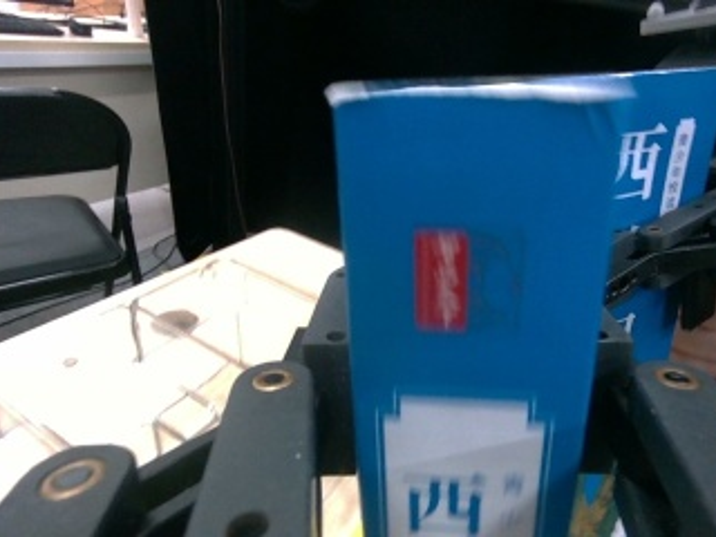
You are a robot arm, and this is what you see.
Who's farther from the camera here, the spot at (276, 218) or the spot at (370, 408)? Answer in a sentence.
As for the spot at (276, 218) and the spot at (370, 408), the farther away is the spot at (276, 218).

Say the depth of the spot at (213, 95). Answer in a sentence.
The distance between the lens and the spot at (213, 95) is 1.44 m.

how far away is the spot at (63, 218) from the camera in this shot
Answer in a sentence.
The photo places the spot at (63, 218) at a depth of 1.21 m.

Check whether the distance from the camera to the spot at (424, 296) exceeds 0.03 m. Yes or no?
yes

Tell me if the spot at (115, 21) is farther away than the spot at (14, 211). Yes or no?
yes

